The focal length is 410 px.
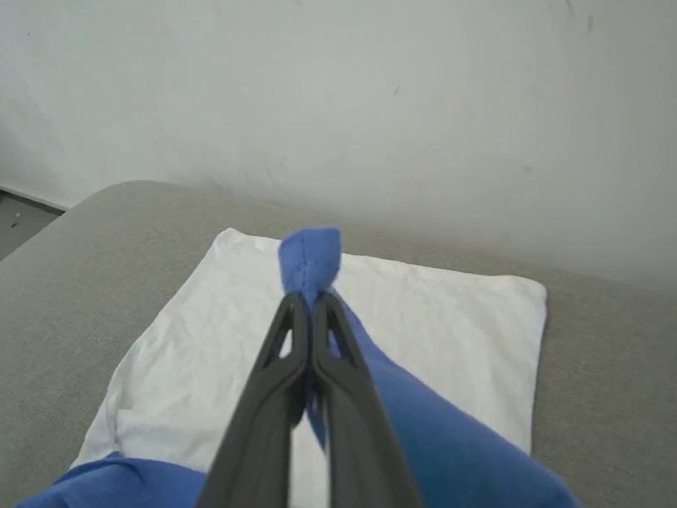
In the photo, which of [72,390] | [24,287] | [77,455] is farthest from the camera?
[24,287]

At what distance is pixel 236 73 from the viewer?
57.4cm

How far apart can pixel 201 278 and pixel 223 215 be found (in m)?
0.136

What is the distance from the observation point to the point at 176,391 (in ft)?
1.112

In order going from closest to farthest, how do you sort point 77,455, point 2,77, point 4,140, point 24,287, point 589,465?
point 589,465, point 77,455, point 24,287, point 2,77, point 4,140

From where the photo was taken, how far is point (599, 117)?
0.400 meters

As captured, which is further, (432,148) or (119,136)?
(119,136)

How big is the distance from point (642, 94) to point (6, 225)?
201.3 centimetres

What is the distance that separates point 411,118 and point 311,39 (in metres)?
0.151

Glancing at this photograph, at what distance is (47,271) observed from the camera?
1.683 feet

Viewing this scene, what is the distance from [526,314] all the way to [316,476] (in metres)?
0.218

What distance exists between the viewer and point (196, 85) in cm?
62.6

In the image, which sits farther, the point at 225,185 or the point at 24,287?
the point at 225,185

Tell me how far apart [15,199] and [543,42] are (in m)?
2.092

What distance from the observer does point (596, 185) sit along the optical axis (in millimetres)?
446

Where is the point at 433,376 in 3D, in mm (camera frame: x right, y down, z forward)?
(73, 95, 327)

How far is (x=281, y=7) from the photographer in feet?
1.550

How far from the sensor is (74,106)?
0.847 meters

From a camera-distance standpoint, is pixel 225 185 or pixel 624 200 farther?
pixel 225 185

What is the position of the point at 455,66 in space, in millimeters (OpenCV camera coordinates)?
(119, -194, 430)

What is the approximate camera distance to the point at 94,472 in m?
0.274

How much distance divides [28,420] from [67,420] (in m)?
0.044

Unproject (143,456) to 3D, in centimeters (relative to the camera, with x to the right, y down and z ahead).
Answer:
(-14.9, 15.5, 30.5)
